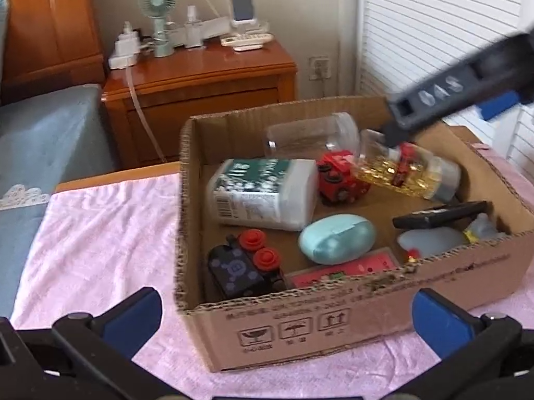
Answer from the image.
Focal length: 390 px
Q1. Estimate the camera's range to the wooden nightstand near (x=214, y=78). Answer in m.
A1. Approx. 0.874 m.

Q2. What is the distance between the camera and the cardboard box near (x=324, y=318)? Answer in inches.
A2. Approx. 8.8 in.

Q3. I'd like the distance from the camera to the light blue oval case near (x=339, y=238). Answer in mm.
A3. Approx. 282 mm.

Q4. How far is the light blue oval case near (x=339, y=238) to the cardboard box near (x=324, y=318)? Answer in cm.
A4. Approx. 7.3 cm.

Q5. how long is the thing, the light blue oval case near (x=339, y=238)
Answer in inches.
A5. Approx. 2.4 in.

